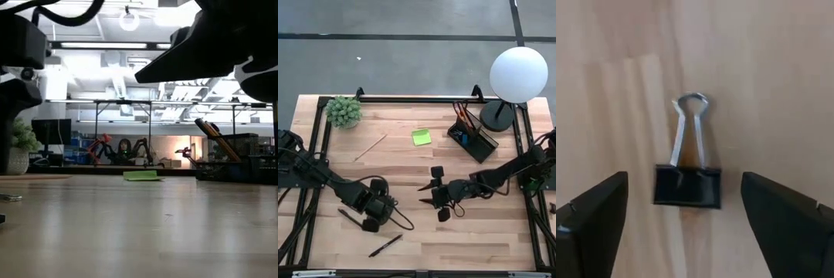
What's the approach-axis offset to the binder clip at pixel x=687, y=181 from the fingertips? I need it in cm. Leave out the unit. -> 1.9
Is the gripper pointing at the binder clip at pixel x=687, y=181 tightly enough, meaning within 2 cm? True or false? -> true
